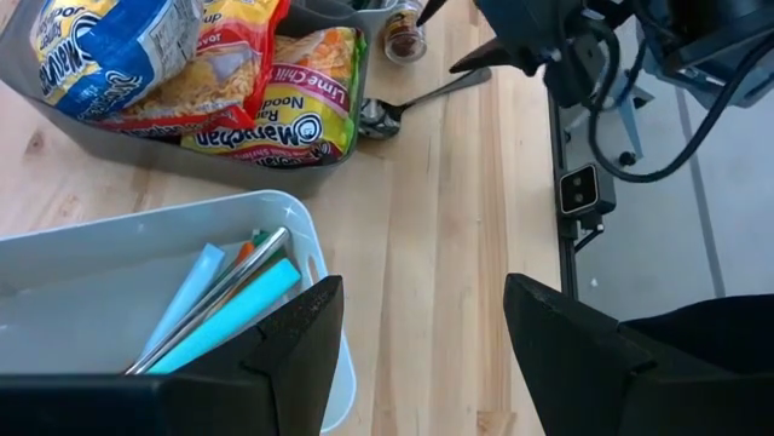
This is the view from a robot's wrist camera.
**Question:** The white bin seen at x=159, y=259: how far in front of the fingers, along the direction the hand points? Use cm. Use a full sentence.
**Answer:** The axial distance from the jaws to the white bin seen at x=159, y=259 is 14.5 centimetres.

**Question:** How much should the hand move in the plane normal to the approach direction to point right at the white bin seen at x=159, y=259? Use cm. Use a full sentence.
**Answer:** In the gripper's own frame, pointing the fingers straight at the white bin seen at x=159, y=259 calls for a shift of 16.9 centimetres left and 6.0 centimetres down.

